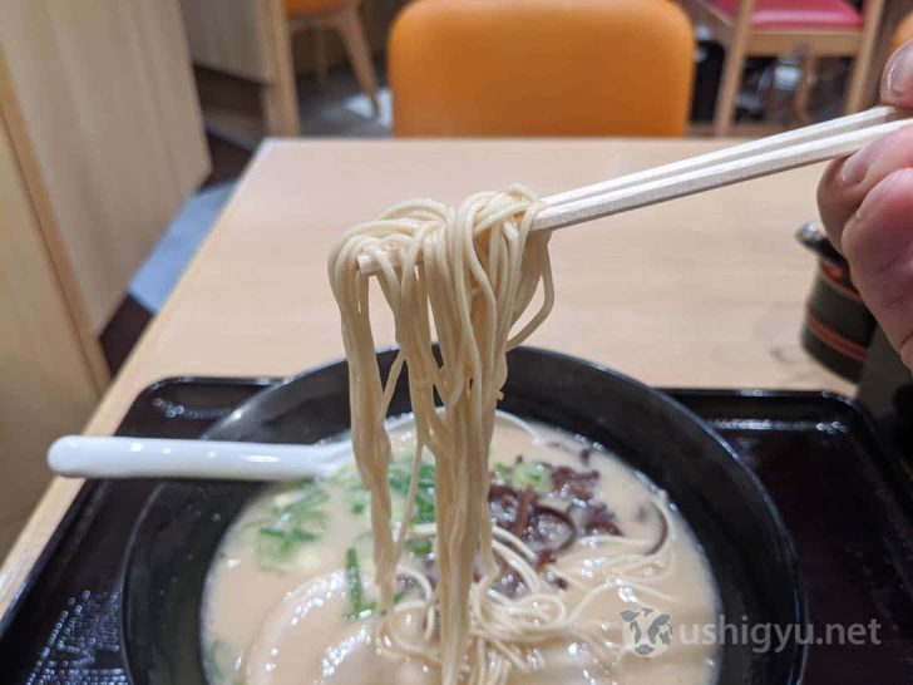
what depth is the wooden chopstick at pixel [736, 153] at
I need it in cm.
Roughly 30.6cm
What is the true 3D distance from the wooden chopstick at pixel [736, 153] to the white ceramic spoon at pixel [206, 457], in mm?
Roughly 181mm
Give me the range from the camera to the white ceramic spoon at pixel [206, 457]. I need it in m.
Roughly 0.357m
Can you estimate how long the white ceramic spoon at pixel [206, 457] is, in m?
Roughly 0.149m
